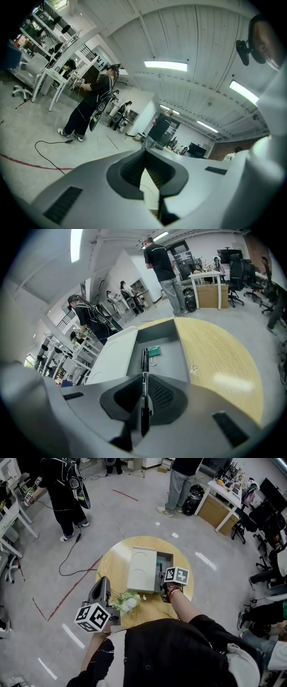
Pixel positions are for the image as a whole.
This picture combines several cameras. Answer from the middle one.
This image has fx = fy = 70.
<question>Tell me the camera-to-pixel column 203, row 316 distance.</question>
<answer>103 cm</answer>
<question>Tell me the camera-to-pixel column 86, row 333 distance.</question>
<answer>329 cm</answer>
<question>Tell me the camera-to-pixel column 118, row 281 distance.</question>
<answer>275 cm</answer>
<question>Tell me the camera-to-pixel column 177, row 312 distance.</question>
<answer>124 cm</answer>
